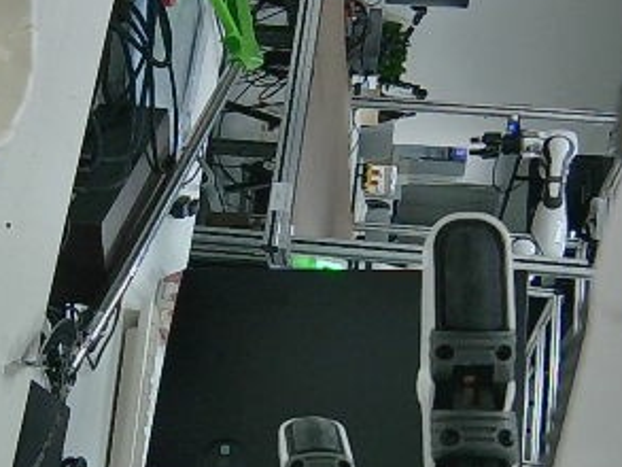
Please tell me the depth of pixel [15, 43] as seen from the camera.
around 28.9 cm

Please tell me the depth of pixel [9, 202] as seen from the camera.
around 56.3 cm

Give me the range from the camera to pixel [315, 302].
around 84.0 cm

Need depth of pixel [298, 400] from the camera.
around 79.8 cm

How far off is pixel [206, 9] from whoever took this picture?
around 114.9 cm

How far is pixel [9, 202] to pixel [332, 444]?
around 40.1 cm

Tell me how far into the scene pixel [88, 32] sits, measured from the camera.
around 67.8 cm

Find the depth of pixel [332, 444].
around 20.9 cm

